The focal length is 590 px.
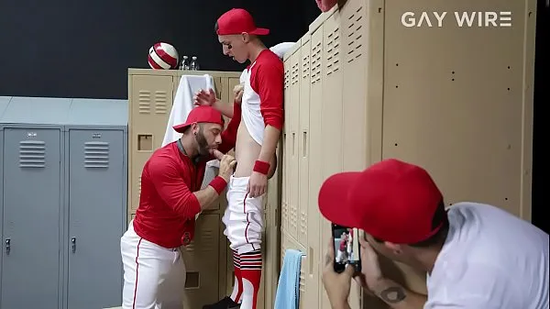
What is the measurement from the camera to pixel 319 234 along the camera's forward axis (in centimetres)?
226

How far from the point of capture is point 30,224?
4.09 metres

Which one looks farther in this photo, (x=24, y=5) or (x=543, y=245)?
(x=24, y=5)

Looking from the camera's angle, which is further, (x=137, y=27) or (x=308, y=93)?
(x=137, y=27)

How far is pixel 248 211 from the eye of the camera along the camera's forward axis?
9.27 ft

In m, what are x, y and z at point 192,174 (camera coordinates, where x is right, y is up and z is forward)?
(-0.43, -0.11, 3.07)

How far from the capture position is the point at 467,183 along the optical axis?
1.77 m

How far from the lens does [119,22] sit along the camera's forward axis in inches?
191

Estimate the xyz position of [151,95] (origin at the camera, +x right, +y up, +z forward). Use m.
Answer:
(-0.79, 0.38, 3.76)

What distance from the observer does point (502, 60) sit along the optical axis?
5.80 feet

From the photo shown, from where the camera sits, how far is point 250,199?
282 cm

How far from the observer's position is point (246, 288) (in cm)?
287

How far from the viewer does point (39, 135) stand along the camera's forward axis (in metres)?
4.09

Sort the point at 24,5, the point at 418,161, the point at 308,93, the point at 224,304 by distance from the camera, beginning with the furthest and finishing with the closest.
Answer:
the point at 24,5 > the point at 224,304 > the point at 308,93 > the point at 418,161

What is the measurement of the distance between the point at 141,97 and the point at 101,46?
52.1 inches

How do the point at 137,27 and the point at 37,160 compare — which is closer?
the point at 37,160

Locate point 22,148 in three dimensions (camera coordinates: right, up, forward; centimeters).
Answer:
(-176, 4, 409)

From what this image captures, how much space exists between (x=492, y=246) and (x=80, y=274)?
3514 mm

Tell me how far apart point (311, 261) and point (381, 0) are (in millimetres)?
1153

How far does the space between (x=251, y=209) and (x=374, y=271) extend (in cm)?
128

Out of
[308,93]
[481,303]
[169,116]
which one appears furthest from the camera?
[169,116]

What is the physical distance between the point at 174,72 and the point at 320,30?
1.66 m

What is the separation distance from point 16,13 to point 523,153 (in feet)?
13.8
